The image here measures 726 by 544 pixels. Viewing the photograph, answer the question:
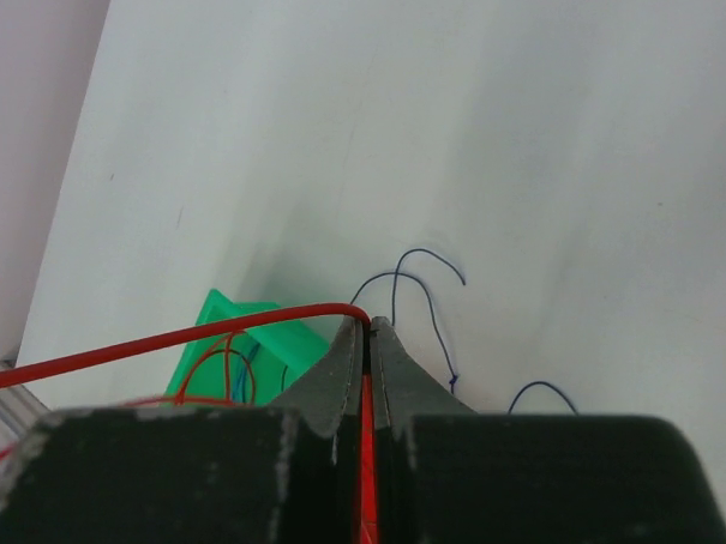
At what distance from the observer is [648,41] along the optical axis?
1.038 ft

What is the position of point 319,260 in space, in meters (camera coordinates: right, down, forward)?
(-0.040, -0.011, 0.437)

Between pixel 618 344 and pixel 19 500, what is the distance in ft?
1.141

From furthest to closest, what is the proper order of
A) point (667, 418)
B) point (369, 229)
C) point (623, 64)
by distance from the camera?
point (369, 229), point (623, 64), point (667, 418)

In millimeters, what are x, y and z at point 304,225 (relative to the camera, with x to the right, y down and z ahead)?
(-56, -44, 447)

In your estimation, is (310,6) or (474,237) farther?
(310,6)

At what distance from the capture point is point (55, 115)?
64.8cm

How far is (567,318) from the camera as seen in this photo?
33.2 centimetres

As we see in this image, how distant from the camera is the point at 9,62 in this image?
1.929ft

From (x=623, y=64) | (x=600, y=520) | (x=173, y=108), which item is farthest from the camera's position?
(x=173, y=108)

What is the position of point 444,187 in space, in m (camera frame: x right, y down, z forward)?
(0.067, -0.069, 0.382)

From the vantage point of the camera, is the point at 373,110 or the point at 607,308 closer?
the point at 607,308

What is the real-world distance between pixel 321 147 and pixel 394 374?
1.239 ft

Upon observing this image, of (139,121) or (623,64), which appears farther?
(139,121)

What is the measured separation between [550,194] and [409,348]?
163mm

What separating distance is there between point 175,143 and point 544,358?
453 millimetres

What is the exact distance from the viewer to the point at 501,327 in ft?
1.162

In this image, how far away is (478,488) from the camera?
0.101ft

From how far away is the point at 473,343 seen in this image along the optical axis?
364 mm

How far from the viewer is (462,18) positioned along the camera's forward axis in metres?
0.382

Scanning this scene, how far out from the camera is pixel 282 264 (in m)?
0.457

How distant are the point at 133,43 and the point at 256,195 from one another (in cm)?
29.8

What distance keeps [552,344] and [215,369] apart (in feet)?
1.006
